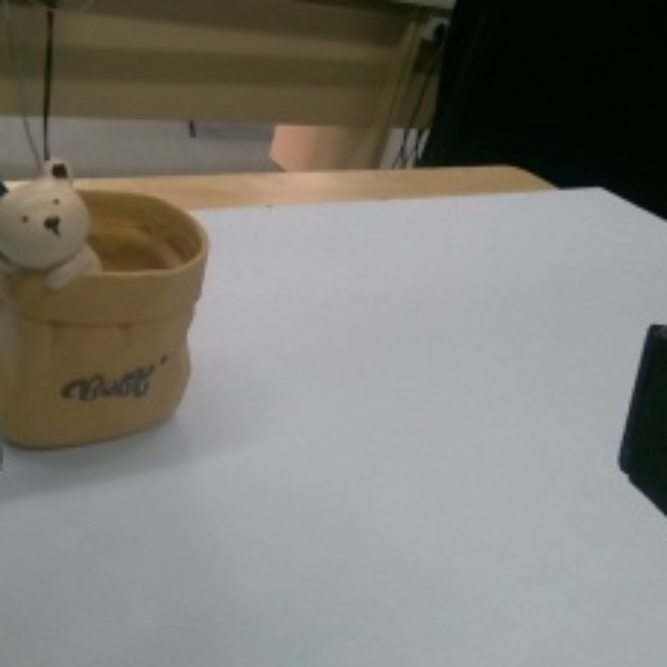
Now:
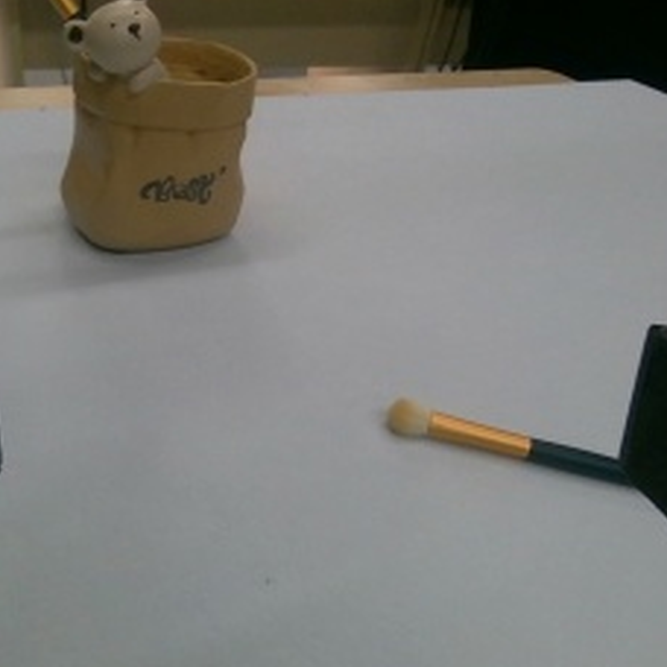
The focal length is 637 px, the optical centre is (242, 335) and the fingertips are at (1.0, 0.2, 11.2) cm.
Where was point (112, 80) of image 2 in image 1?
[26, 273]
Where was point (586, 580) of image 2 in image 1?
out of view
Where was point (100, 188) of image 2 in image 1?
[16, 388]
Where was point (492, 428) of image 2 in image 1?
out of view
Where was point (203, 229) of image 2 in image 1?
[140, 419]
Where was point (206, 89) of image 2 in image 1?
[144, 279]
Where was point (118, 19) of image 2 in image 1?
[32, 209]
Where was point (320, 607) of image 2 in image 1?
out of view
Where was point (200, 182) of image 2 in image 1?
[135, 376]
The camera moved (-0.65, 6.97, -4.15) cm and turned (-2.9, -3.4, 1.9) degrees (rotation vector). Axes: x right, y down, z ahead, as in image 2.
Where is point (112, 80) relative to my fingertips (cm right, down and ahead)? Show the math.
Match in image 1: (26, 273)
Lens distortion: small
Without the rotation = (26, 273) rotated by (2.9, 3.4, -1.9) degrees = (64, 248)
Parallax in y = 248 - 80 = 168 px
Pixels from centre = 248 - 335 = -87 px
Depth = (focal length · move down - pixels from centre · move ahead) / parallax = (637 · 6.97 - (-87) · (-4.15)) / 168 = (4439.89 - 361.05) / 168 = 4078.84 / 168 = 24.3 cm
Right of the camera = (x - centre x) · depth / focal length = (112 - 242) · 24.3 / 637 = -5.0 cm
Down from the camera = (y - centre y) · depth / focal length = (80 - 335) · 24.3 / 637 = -9.7 cm
Offset = (right, down, depth) - fingertips = (-5.0, -9.7, 24.3) - (1.0, 0.2, 11.2) = (-6.0, -9.9, 13.1) cm
Between the fingers? no
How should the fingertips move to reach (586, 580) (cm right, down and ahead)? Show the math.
Match in image 1: out of view, so can't triangulate
Depth ≈ 18.4 cm
Right of the camera ≈ 10.1 cm
Down from the camera ≈ 7.1 cm
Offset = (right, down, depth) - fingertips = (10.1, 7.1, 18.4) - (1.0, 0.2, 11.2) = (9.1, 6.9, 7.2) cm
Between the fingers? no
